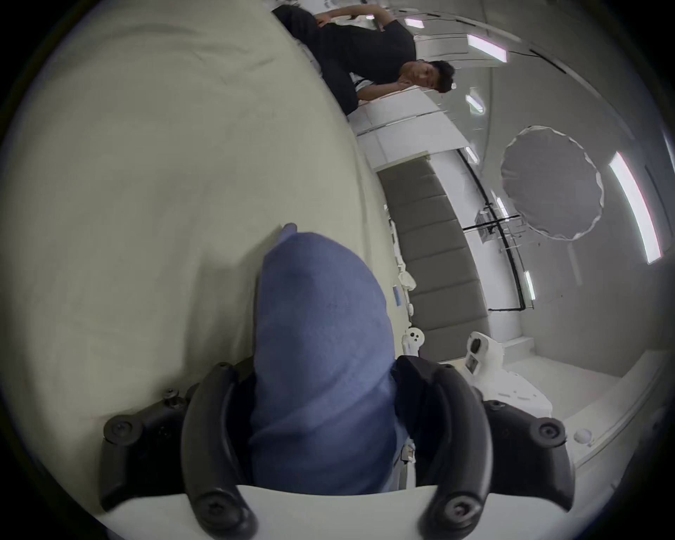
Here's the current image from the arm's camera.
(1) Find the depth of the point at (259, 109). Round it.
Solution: 12 cm
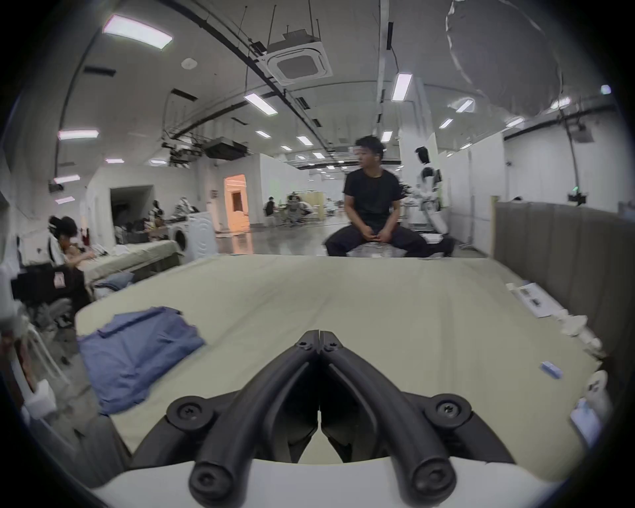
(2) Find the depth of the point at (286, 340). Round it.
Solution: 40 cm
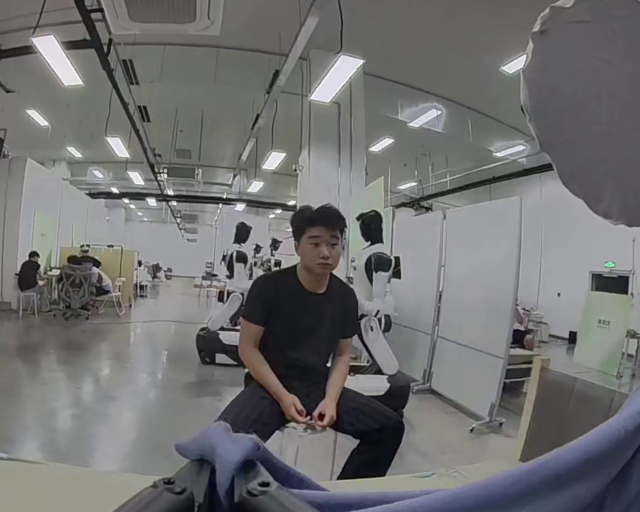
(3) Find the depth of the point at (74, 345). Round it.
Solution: 350 cm
